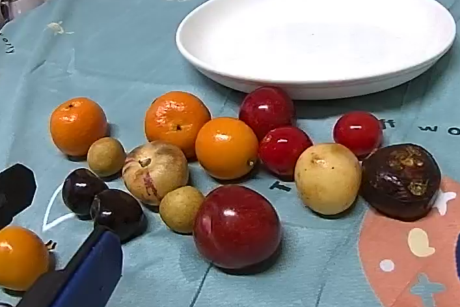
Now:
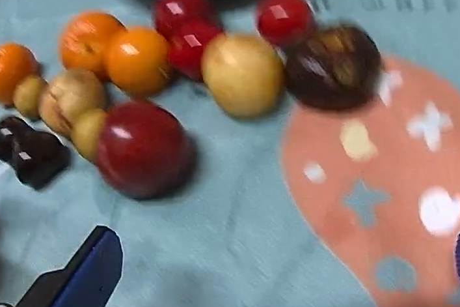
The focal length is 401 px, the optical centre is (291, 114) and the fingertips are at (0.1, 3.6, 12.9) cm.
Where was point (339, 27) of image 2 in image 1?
[409, 147]
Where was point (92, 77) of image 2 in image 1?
[179, 153]
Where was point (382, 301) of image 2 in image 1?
out of view
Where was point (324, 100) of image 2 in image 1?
[394, 207]
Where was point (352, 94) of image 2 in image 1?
[419, 205]
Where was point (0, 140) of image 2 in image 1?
[73, 191]
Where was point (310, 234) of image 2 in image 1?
out of view
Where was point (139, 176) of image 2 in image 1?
[241, 253]
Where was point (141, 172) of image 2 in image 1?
[242, 251]
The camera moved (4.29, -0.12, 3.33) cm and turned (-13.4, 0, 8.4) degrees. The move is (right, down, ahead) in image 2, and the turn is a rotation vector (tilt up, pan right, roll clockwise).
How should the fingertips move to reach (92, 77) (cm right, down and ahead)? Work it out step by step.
Same point in image 1: (179, 153)
Lens distortion: too large to triangulate
Depth ~ 19.8 cm
Right of the camera ~ -10.8 cm
Down from the camera ~ -2.0 cm
Offset = (right, down, depth) - fingertips = (-10.8, -2.0, 19.8) - (0.1, 3.6, 12.9) = (-10.9, -5.6, 6.9) cm
Between the fingers? no
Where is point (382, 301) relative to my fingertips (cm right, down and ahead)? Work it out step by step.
Same point in image 1: out of view, so can't triangulate
Depth ~ 11.5 cm
Right of the camera ~ 2.9 cm
Down from the camera ~ 5.9 cm
Offset = (right, down, depth) - fingertips = (2.9, 5.9, 11.5) - (0.1, 3.6, 12.9) = (2.8, 2.3, -1.4) cm
Between the fingers? no
